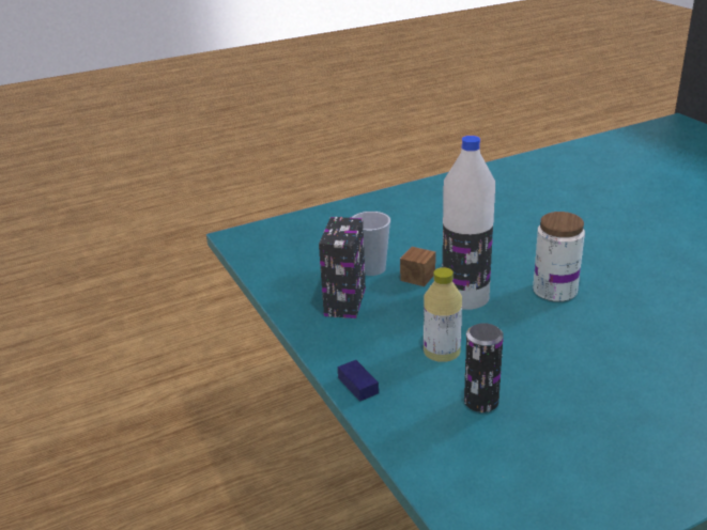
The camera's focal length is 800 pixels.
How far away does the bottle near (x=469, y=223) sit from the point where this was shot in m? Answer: 1.35 metres
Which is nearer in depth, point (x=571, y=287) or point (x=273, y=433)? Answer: point (x=571, y=287)
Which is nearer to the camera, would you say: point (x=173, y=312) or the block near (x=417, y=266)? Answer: the block near (x=417, y=266)
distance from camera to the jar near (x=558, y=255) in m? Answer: 1.39 metres
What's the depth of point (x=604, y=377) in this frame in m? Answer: 1.26 metres
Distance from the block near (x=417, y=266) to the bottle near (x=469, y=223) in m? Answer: 0.18 metres
